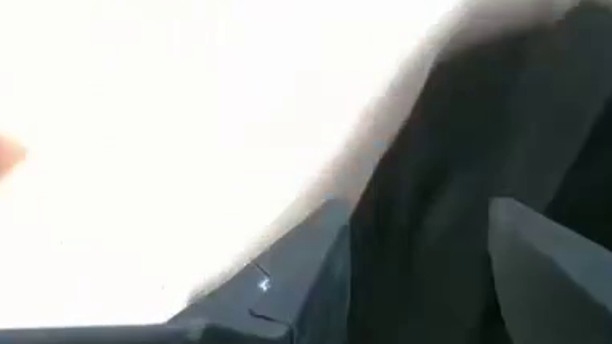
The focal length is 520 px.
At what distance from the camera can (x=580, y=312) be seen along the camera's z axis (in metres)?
0.066

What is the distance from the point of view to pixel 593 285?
65mm

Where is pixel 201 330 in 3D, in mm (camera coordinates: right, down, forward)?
(-7, 11, 39)

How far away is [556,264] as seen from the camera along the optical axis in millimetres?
72

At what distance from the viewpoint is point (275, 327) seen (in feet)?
0.197

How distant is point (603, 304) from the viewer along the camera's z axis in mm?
61

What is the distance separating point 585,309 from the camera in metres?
0.065

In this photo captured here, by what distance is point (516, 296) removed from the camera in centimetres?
8.9

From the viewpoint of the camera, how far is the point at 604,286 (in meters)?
0.064

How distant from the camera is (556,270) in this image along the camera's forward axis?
7.2cm

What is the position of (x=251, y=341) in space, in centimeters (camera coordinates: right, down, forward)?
(-0.4, 1.4, 4.7)
